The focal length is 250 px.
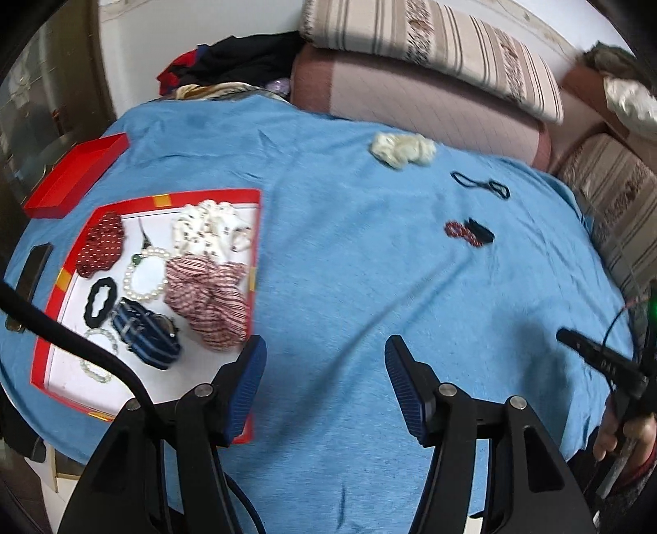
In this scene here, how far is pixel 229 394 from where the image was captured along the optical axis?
0.074 m

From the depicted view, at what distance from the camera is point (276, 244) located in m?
0.272

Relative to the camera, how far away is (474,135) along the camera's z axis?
51.0 cm

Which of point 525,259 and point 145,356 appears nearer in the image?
point 145,356

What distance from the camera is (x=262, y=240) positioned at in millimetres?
273

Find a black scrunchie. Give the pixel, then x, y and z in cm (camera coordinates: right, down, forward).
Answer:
(483, 234), at (22.7, -5.9, 31.4)

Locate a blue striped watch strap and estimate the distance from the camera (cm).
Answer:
(148, 337), 14.1 cm

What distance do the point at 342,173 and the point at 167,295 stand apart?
0.946ft

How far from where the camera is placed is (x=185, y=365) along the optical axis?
0.596ft

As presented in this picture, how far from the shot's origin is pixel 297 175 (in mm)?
345

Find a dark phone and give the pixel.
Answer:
(35, 267)

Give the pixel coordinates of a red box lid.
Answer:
(74, 177)

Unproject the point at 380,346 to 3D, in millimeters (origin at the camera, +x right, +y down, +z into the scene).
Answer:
(48, 63, 218)

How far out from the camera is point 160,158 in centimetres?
34.1

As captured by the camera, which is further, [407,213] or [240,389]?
[407,213]

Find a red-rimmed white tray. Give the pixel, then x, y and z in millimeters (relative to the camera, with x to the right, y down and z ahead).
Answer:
(257, 247), at (-75, -31, 267)

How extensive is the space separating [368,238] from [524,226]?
0.330m

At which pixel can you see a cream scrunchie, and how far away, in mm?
(405, 150), 379 mm

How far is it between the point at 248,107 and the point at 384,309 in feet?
1.665

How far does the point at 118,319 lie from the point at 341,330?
190 mm

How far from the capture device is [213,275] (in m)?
0.194

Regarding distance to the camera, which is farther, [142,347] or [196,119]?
[196,119]

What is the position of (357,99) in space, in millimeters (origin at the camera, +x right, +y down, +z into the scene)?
(73, -417, 490)
